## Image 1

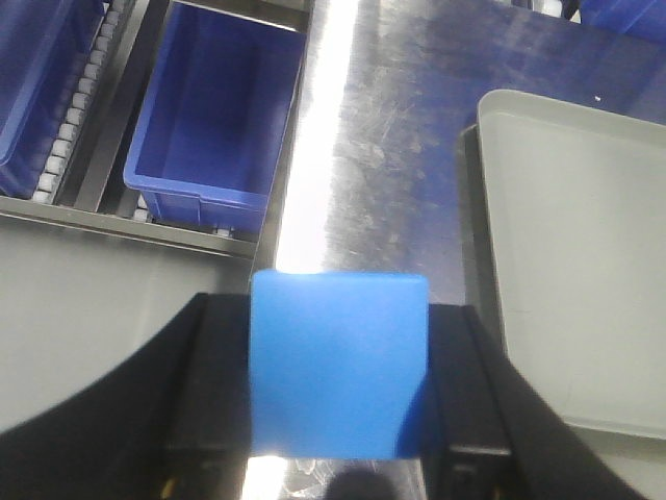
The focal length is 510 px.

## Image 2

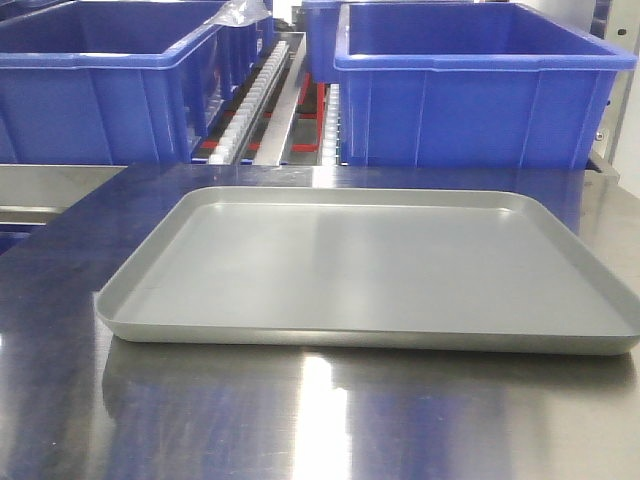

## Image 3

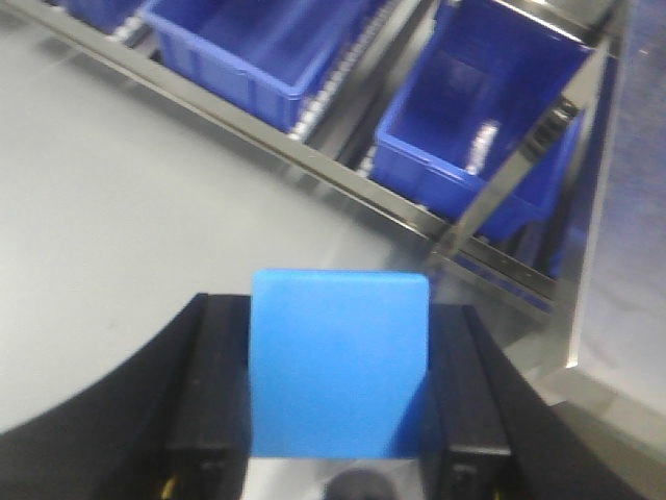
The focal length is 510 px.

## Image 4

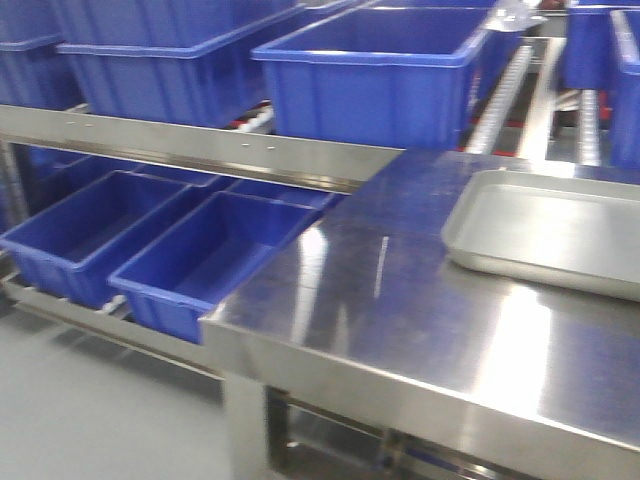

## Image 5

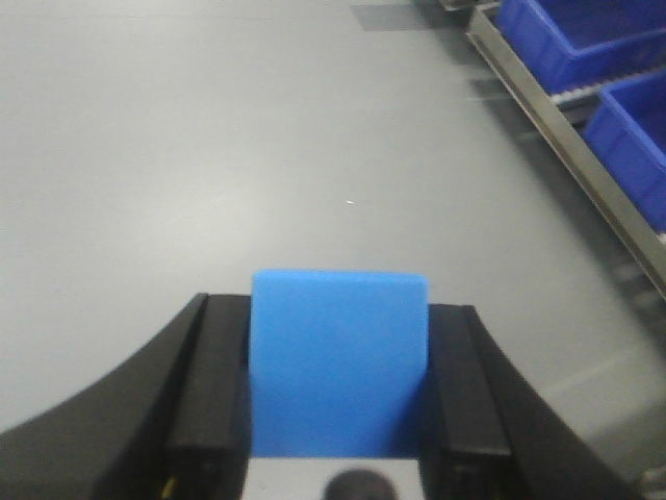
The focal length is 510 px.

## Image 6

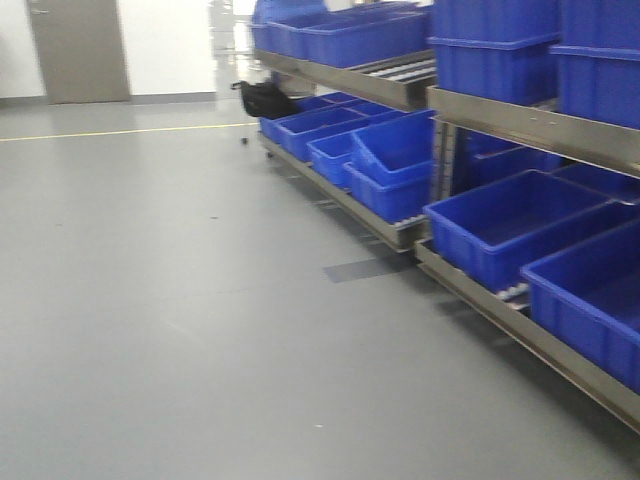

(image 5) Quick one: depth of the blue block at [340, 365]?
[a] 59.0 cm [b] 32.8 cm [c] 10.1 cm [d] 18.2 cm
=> [c] 10.1 cm
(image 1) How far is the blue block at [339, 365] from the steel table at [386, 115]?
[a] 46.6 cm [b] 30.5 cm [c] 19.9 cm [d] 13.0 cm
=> [b] 30.5 cm
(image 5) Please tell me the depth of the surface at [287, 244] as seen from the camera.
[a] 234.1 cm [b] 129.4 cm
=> [b] 129.4 cm
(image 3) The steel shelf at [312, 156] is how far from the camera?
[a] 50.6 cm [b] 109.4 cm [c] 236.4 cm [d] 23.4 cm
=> [b] 109.4 cm
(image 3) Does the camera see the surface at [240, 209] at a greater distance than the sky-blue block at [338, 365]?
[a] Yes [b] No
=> [a] Yes
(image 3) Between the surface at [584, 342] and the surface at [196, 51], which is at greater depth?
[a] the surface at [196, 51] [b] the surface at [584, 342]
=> [a] the surface at [196, 51]
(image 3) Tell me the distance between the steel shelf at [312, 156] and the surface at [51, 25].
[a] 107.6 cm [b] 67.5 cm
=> [b] 67.5 cm
